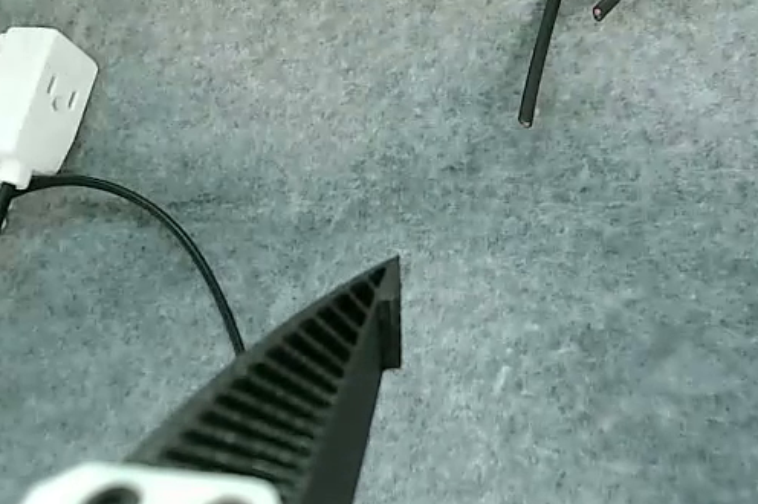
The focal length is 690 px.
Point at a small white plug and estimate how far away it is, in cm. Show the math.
Location: (40, 80)
Edge pixels: (9, 182), (54, 30)
Size in pixels = sqrt((54 - 9)^2 + (182 - 30)^2) = 159 px
Actual size ≈ 5.6 cm
Depth = focal length * actual size / size in pixels = 690 * 5.6 / 159 = 24.3 cm
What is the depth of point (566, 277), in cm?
22.3
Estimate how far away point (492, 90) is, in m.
0.242
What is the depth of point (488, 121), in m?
0.240
